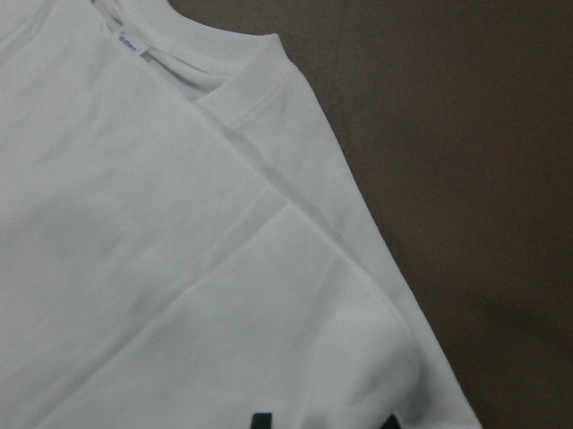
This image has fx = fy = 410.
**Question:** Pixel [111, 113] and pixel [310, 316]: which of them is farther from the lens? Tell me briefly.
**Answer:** That's pixel [111, 113].

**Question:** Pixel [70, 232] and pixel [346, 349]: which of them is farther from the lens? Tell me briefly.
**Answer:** That's pixel [70, 232].

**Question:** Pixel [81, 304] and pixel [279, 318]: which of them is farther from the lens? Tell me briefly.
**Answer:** That's pixel [81, 304].

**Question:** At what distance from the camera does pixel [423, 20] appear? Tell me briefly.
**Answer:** Depth: 202mm.

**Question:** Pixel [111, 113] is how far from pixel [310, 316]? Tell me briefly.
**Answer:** Around 163mm.

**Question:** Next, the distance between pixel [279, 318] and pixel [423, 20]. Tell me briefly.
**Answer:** Roughly 158mm in a straight line.

